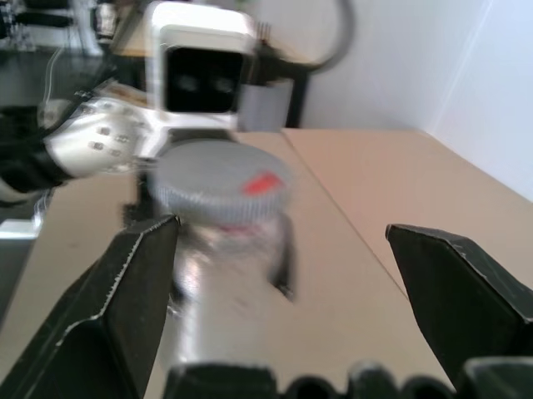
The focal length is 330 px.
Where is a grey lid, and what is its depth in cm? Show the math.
Pixel: (210, 182)
Edge pixels: (153, 177), (288, 188)
Size in pixels = sqrt((288 - 153)^2 + (188 - 177)^2) = 135 px
Real size ≈ 4.7 cm
Distance = focal length * real size / size in pixels = 330 * 4.7 / 135 = 11.5 cm
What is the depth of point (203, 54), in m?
0.154
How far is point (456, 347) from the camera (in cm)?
7.1
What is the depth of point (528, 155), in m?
0.641
